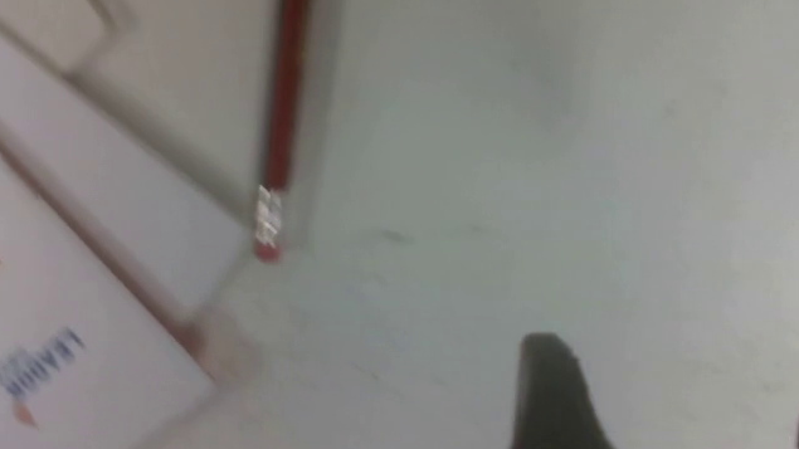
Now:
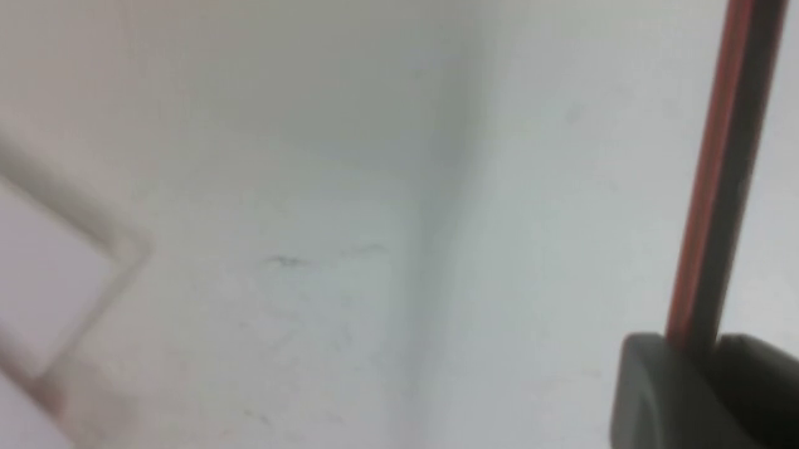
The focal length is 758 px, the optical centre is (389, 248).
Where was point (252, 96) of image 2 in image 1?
[368, 85]
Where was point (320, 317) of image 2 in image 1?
[426, 289]
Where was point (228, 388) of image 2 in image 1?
[343, 345]
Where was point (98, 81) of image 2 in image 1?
[231, 71]
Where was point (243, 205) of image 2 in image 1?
[358, 185]
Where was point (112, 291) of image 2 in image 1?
[244, 256]
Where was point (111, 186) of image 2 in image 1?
[243, 165]
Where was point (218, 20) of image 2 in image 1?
[338, 15]
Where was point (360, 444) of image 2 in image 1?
[461, 404]
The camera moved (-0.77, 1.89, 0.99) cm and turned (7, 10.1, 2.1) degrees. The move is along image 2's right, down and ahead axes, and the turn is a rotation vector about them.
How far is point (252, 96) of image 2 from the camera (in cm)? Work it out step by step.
Same point in image 1: (368, 85)
Lens distortion: small
With the camera's turn undone = (368, 85) rotated by (-7, -10.1, -2.1) degrees = (229, 181)
Parallax in y = 181 - 96 = 85 px
Pixels from centre = 181 - 248 = -67 px
Depth = (focal length * move down - pixels from centre * move ahead) / parallax = (758 * 1.89 - (-67) * 0.99) / 85 = (1432.62 - (-66.33)) / 85 = 1498.95 / 85 = 17.6 cm
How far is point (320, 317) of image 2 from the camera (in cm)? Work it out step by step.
Same point in image 1: (426, 289)
Lens distortion: small
With the camera's turn undone = (426, 289) rotated by (-7, -10.1, -2.1) degrees = (295, 385)
Parallax in y = 385 - 317 = 68 px
Pixels from centre = 385 - 248 = 137 px
Depth = (focal length * move down - pixels from centre * move ahead) / parallax = (758 * 1.89 - 137 * 0.99) / 68 = (1432.62 - 135.63) / 68 = 1296.99 / 68 = 19.1 cm
